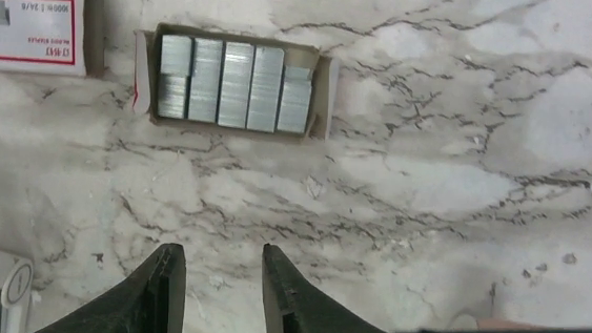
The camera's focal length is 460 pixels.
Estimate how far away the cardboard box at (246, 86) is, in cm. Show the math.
True span ≈ 8.8 cm
Opposite edges: (135, 70), (334, 99)
Span in pixels = sqrt((334 - 135)^2 + (99 - 70)^2) = 201 px
Distance = focal length * true span / span in pixels = 460 * 8.8 / 201 = 20.1 cm
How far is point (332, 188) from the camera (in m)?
0.21
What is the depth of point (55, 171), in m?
0.22
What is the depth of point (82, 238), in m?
0.23
